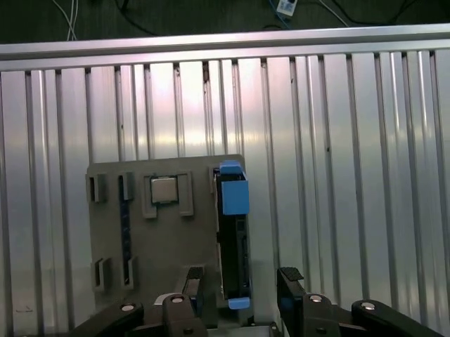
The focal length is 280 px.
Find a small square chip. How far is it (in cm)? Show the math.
Position in the image: (164, 189)
Endpoints: (151, 190), (177, 190)
Apparent size = 177 − 151 = 26 px
Real size ≈ 3.3 cm
Distance from the camera = focal length × real size / apparent size = 280 × 3.3 / 26 = 35.5 cm
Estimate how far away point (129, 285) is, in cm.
34.3
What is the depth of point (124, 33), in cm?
122.3
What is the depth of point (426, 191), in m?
0.386
